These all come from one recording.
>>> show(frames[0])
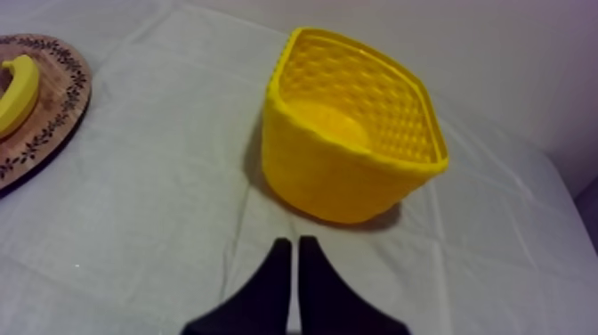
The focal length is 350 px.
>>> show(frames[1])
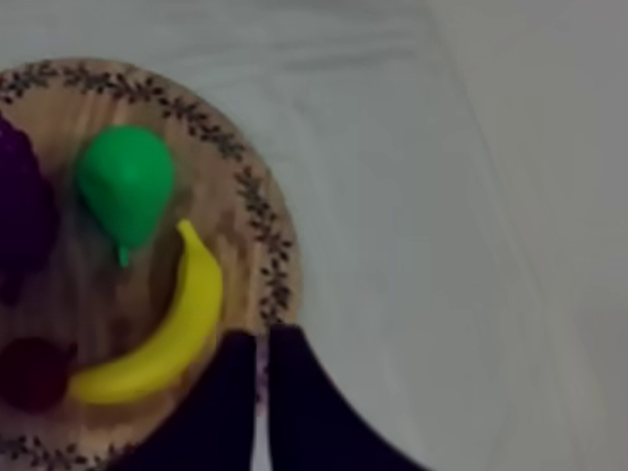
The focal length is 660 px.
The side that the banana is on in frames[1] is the left.
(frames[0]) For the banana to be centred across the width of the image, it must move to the right.
